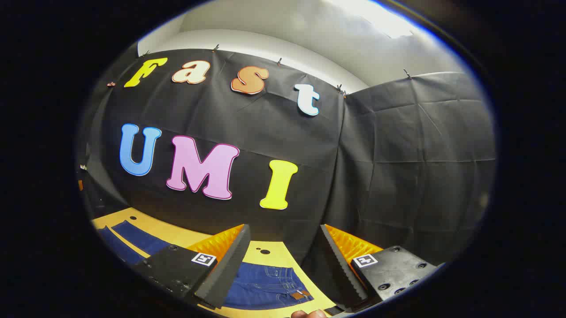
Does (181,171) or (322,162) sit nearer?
(181,171)

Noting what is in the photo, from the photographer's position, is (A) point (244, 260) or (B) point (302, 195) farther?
(B) point (302, 195)

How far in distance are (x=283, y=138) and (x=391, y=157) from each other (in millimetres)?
655

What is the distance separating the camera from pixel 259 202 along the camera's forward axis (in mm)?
767

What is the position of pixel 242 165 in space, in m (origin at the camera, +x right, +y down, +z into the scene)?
(-0.216, 0.018, 0.727)

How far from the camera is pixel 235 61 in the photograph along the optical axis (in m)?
0.717

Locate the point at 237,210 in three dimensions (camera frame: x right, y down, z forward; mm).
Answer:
(-260, 304, 717)

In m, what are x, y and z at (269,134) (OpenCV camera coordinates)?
(-0.079, -0.184, 0.790)

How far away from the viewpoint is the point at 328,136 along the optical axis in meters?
0.974

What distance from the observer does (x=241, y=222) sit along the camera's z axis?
0.725m

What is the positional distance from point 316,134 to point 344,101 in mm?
518

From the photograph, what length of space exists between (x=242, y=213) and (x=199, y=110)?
0.694 m

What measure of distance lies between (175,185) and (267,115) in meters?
0.678

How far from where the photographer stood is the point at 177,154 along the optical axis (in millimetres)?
566

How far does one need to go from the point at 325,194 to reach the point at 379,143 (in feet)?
1.771

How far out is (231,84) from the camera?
0.705 m

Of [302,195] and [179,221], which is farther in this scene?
[302,195]

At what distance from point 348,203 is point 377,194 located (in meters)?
0.218

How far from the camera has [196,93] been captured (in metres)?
0.601

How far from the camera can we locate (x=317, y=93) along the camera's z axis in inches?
37.40

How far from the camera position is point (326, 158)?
95.9 centimetres
